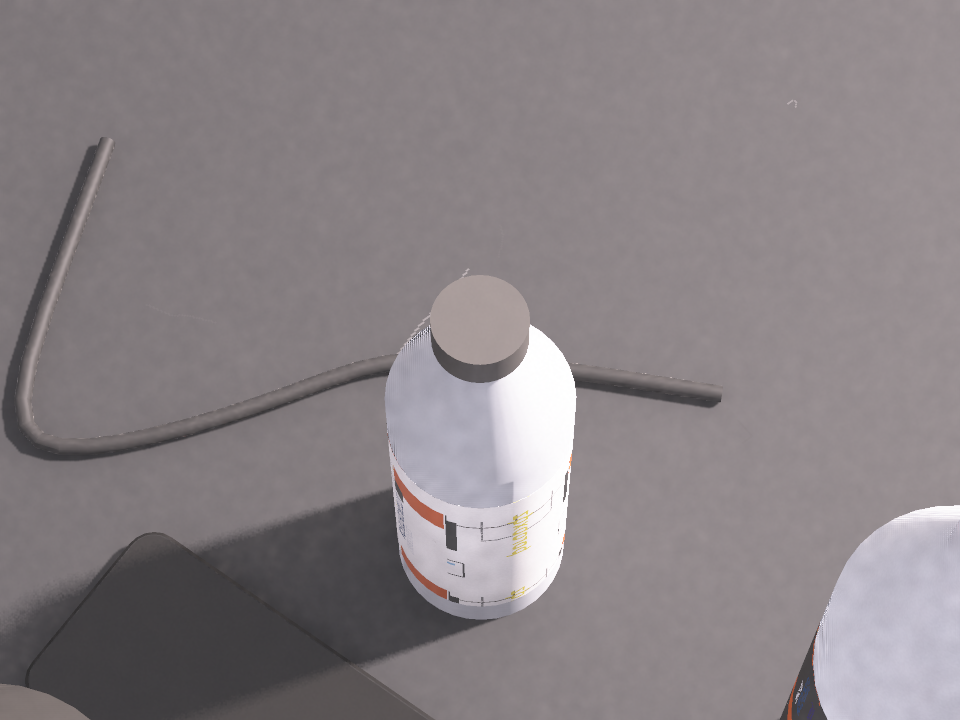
> For this image, determine the depth of the surface at x=165, y=651.
A) 18.2 inches
B) 57.5 inches
C) 10.2 inches
D) 32.3 inches
D) 32.3 inches
> How far does the bottle near x=480, y=452 lie from the point of view of this shot?
A) 27.9 inches
B) 44.6 inches
C) 71.4 inches
D) 17.4 inches
A) 27.9 inches
> Which one's further back, the surface at x=424, y=303 or the surface at x=478, y=373?
A) the surface at x=478, y=373
B) the surface at x=424, y=303
B) the surface at x=424, y=303
> How far away does the surface at x=624, y=67 sit from the point where this was shot?
A) 56.9 inches
B) 36.9 inches
C) 135.4 inches
D) 87.8 inches
B) 36.9 inches
> Camera-to-surface at x=810, y=388 range?
A) 50.0 inches
B) 16.3 inches
C) 34.4 inches
D) 23.7 inches
C) 34.4 inches
> Please compute the straight-line distance between the bottle near x=480, y=452 and the surface at x=624, y=67.
A) 5.8 inches
B) 1.6 inches
C) 3.1 inches
D) 11.0 inches
D) 11.0 inches
> camera to the surface at x=953, y=325 distance pls
A) 34.9 inches
B) 76.6 inches
A) 34.9 inches
